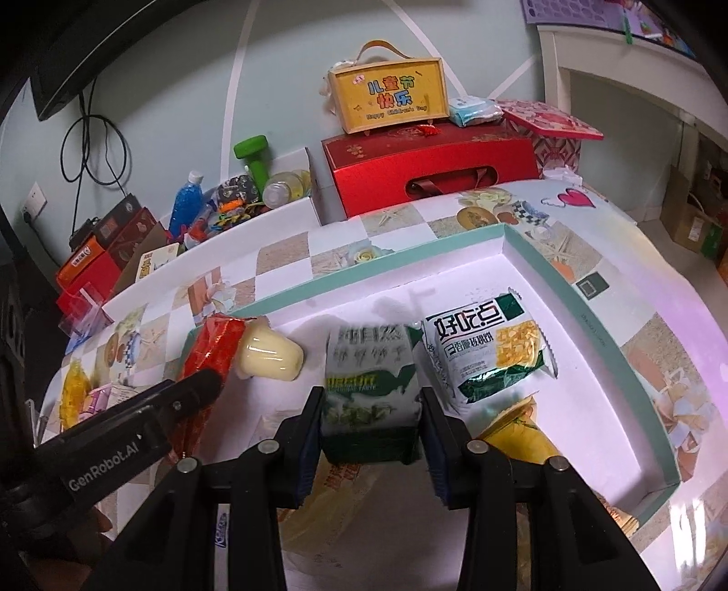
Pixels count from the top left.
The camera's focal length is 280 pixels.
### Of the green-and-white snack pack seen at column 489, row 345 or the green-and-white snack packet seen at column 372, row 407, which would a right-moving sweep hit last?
The green-and-white snack pack

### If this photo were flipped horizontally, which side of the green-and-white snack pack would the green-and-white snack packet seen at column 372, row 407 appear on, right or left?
Right

